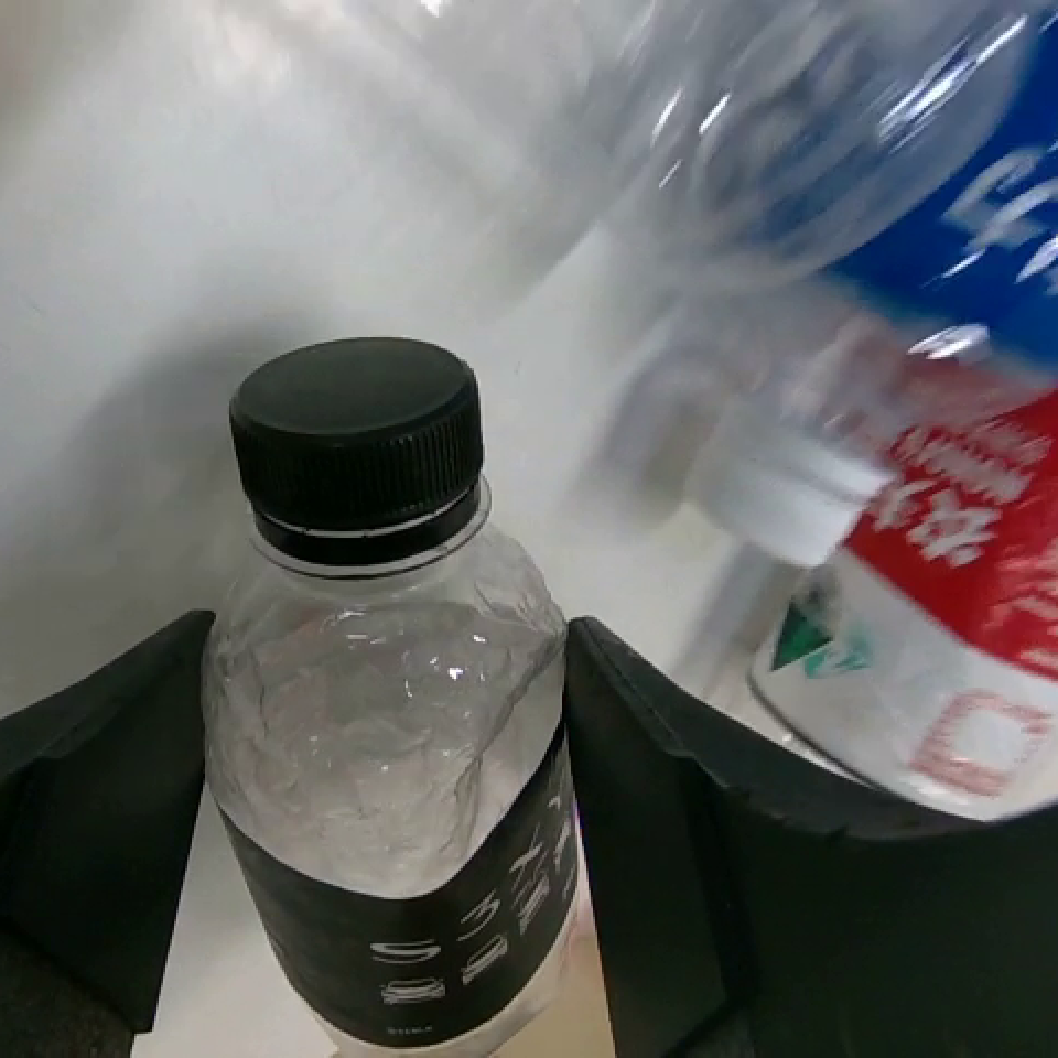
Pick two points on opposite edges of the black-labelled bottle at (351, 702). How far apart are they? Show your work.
True span: about 5.3 cm
Opposite edges: (206, 712), (560, 689)
Apparent span = sqrt((560 - 206)^2 + (712 - 689)^2) = 355 px
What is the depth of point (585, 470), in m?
0.183
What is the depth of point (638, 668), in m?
0.115
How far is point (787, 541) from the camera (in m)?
0.153
